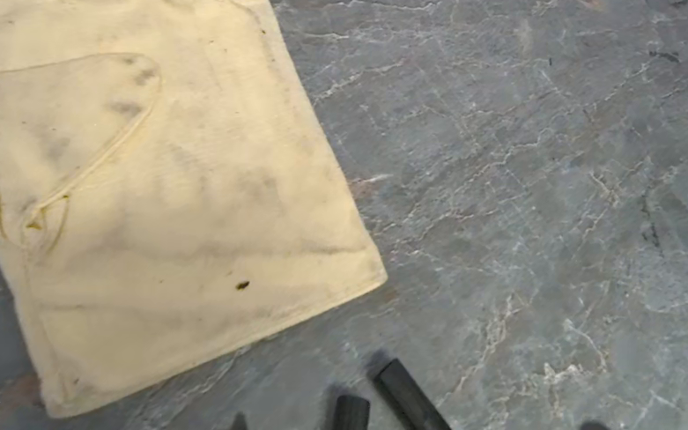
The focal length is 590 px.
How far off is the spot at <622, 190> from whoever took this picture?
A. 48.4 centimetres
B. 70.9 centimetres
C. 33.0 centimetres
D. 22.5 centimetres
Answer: C.
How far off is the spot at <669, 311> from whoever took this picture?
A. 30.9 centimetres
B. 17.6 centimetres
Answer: A.
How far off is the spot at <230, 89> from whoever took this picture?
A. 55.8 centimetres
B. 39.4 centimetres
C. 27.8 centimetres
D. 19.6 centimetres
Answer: C.
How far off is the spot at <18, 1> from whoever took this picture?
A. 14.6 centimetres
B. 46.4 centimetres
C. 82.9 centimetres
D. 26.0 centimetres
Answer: D.
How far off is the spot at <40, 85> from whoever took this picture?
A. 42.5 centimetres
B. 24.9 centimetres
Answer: B.
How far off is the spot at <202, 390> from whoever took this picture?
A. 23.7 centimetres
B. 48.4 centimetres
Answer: A.
